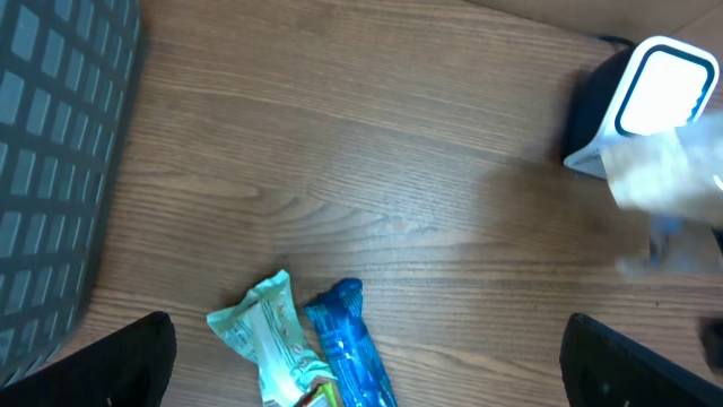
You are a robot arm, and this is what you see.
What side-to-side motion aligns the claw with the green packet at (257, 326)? 0.090 meters to the left or so.
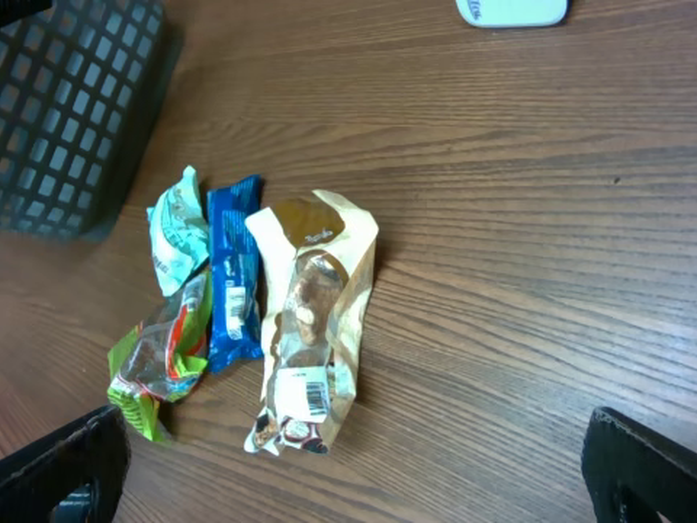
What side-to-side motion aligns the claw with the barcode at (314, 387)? 0.028 meters to the left or so.
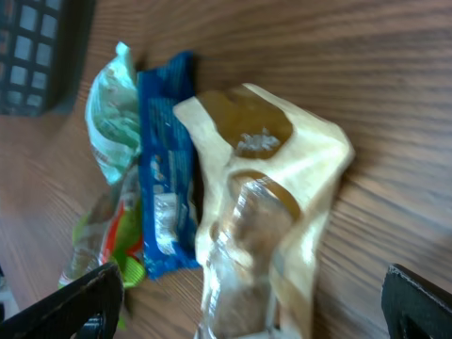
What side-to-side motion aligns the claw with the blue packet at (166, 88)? 0.073 meters to the left or so.
